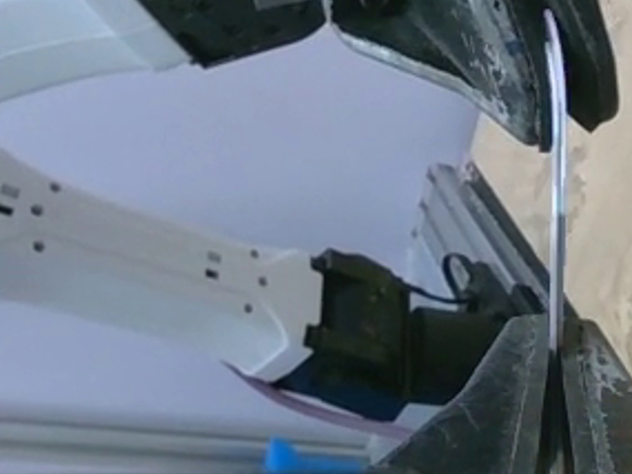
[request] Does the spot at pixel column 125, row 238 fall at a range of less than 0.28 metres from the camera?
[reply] No.
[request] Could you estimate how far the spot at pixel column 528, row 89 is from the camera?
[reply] 0.156 metres.
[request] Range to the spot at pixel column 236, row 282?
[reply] 0.553 metres.
